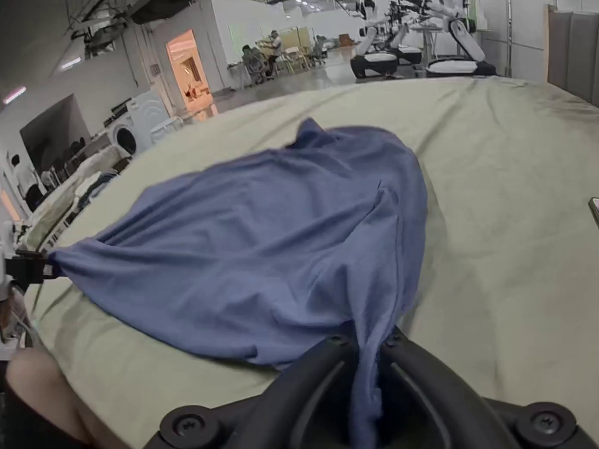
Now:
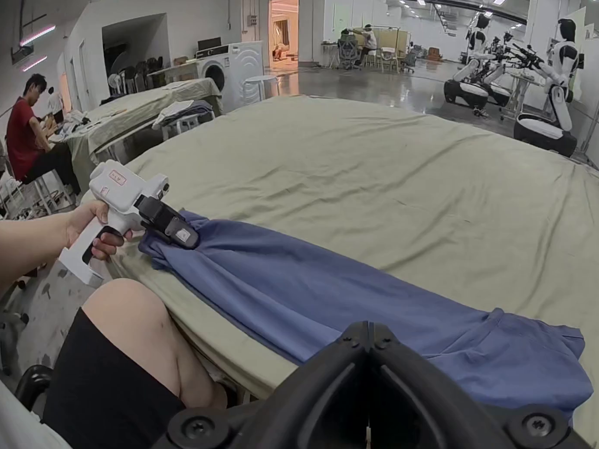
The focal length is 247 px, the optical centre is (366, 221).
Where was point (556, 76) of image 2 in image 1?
[449, 10]
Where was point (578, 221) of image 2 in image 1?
[471, 128]
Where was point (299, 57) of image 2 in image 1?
[211, 88]
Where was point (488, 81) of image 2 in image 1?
[395, 45]
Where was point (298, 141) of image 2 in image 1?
[155, 175]
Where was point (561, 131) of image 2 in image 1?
[474, 64]
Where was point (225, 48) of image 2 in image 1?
[124, 108]
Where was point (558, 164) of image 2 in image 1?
[453, 84]
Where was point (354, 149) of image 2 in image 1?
[196, 160]
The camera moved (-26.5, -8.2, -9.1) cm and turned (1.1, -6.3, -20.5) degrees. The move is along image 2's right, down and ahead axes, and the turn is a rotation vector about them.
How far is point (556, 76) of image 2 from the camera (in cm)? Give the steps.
In image 1: (449, 10)
Lens distortion: too large to triangulate
Depth by eye: about 163.6 cm
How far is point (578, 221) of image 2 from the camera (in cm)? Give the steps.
In image 1: (471, 128)
Lens distortion: too large to triangulate
Depth by eye: about 49.8 cm
